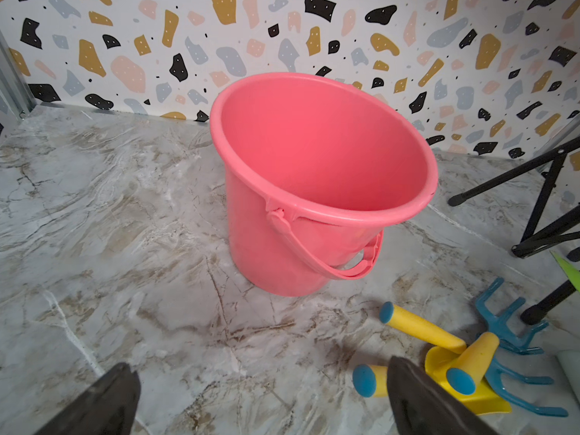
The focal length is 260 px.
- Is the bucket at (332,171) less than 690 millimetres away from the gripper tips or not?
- Yes
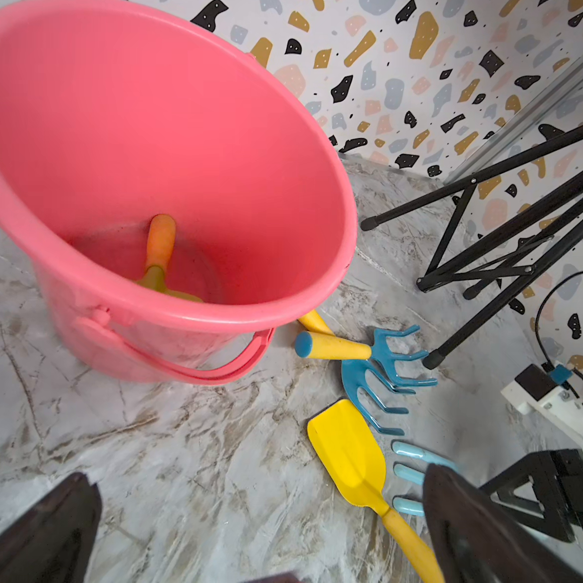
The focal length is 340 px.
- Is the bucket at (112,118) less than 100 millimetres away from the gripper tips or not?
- No
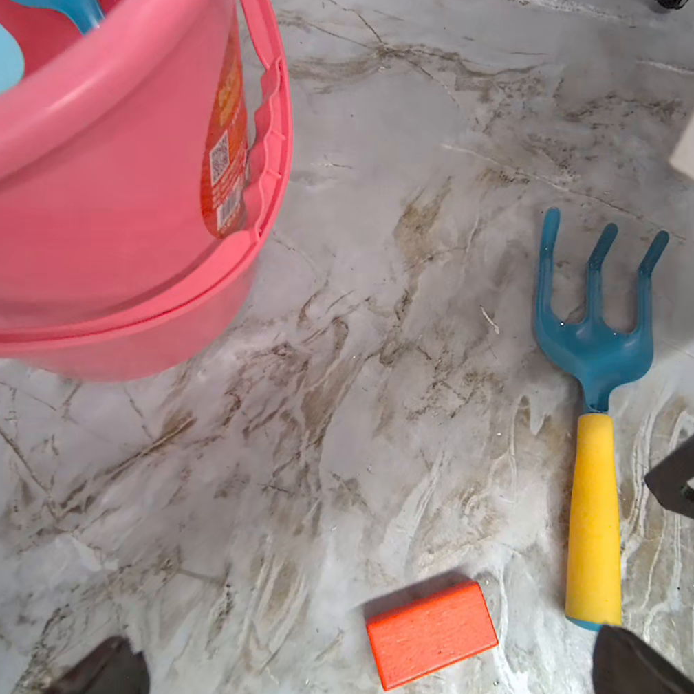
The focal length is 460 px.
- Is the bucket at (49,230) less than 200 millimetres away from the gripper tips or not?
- Yes
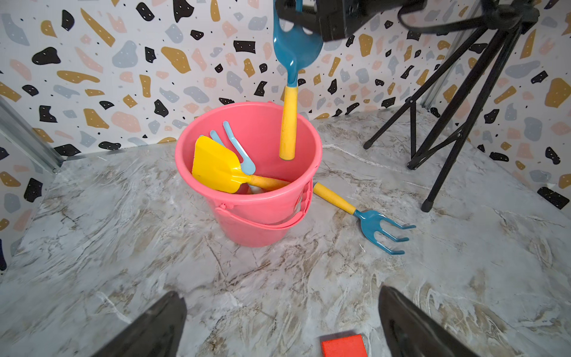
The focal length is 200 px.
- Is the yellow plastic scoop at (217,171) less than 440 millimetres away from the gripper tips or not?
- Yes
